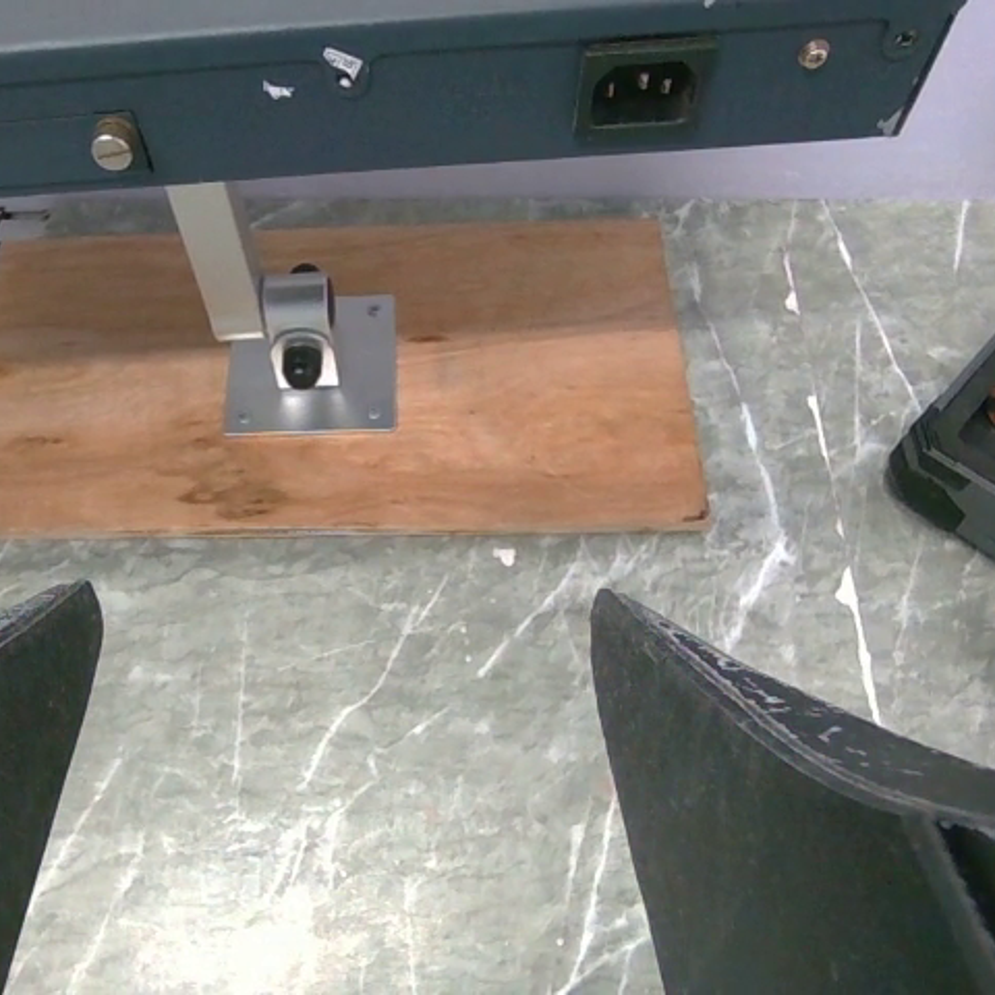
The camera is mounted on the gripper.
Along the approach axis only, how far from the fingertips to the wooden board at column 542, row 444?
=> approximately 10.4 inches
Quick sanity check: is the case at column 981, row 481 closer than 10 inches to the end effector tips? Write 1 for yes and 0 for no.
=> 0
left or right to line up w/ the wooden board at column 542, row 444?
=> right
